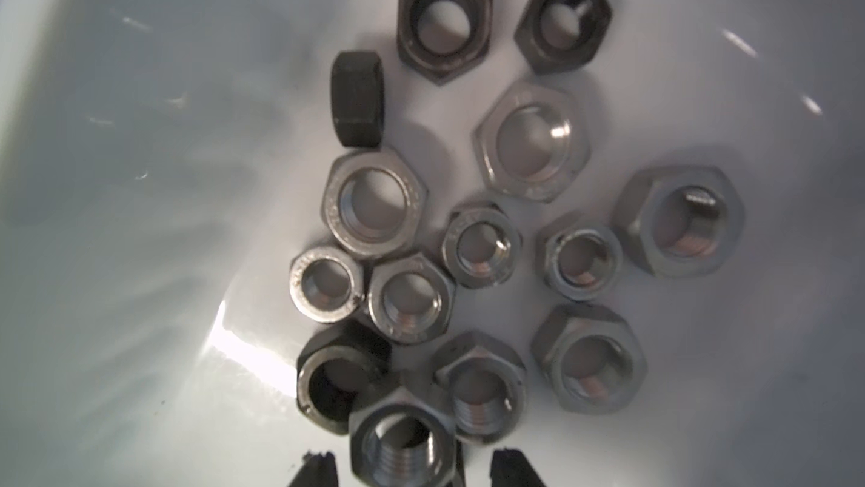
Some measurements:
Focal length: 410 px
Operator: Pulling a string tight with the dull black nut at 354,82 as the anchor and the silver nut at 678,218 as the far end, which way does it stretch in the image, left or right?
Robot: right
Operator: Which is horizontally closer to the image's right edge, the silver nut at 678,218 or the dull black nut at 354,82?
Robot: the silver nut
